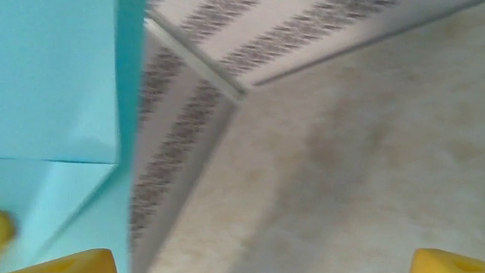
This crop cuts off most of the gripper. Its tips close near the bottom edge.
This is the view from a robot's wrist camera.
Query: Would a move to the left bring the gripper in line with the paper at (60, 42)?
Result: Yes.
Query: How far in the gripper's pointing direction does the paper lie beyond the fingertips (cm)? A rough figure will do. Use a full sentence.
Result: The remaining forward travel before the fingers are even with the paper is 11 centimeters.
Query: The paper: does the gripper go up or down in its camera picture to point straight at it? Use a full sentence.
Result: Pointing the TCP at the paper means moving it in the image up.
